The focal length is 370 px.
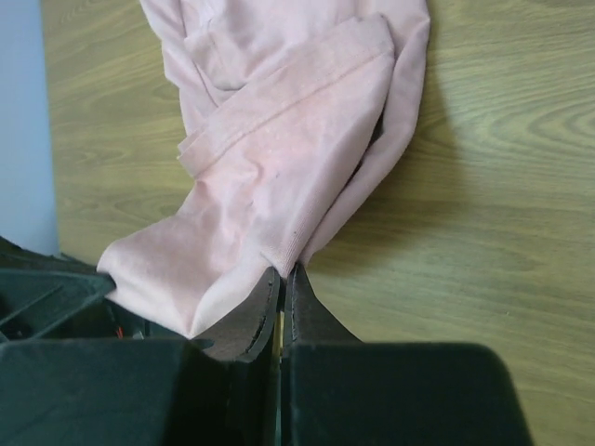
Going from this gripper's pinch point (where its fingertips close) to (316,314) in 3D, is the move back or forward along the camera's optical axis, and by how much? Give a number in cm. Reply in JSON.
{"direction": "back", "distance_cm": 5.8}

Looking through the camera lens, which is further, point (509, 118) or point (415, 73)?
point (415, 73)

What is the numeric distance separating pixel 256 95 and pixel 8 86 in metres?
0.603

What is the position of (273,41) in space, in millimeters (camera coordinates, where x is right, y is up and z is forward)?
(-20, 145, 287)

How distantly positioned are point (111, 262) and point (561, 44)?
31.0 centimetres

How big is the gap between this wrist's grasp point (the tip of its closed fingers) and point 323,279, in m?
0.148

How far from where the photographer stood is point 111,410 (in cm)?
3.0

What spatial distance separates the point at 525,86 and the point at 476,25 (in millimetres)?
45

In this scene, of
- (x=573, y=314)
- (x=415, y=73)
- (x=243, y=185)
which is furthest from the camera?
(x=243, y=185)

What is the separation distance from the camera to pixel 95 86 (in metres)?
0.502

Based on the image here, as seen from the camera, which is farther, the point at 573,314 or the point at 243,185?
the point at 243,185

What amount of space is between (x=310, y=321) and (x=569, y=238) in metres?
0.171

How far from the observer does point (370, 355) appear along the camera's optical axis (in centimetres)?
3.3

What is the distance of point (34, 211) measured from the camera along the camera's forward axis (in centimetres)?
69.1

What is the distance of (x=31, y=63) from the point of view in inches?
25.47

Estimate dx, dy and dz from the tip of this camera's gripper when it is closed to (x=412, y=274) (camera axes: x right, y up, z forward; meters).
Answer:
(0.081, -0.013, 0.096)

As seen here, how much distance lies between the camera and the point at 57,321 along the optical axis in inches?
10.73

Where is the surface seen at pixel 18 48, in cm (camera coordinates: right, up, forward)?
(-48.8, 30.7, 63.1)

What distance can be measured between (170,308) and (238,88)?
187 millimetres

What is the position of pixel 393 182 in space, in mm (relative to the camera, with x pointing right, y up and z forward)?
(63, 29, 245)

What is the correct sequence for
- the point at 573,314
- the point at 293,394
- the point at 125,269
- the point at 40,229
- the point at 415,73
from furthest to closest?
the point at 40,229 → the point at 125,269 → the point at 415,73 → the point at 573,314 → the point at 293,394

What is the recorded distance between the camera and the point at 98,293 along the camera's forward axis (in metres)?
0.276

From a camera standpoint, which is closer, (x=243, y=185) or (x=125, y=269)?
(x=125, y=269)

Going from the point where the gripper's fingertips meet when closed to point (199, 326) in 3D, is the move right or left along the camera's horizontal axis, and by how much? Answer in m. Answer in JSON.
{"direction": "left", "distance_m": 0.052}

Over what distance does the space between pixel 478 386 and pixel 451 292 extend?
0.709 feet

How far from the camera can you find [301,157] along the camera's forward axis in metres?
0.262

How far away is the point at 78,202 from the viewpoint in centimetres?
59.4
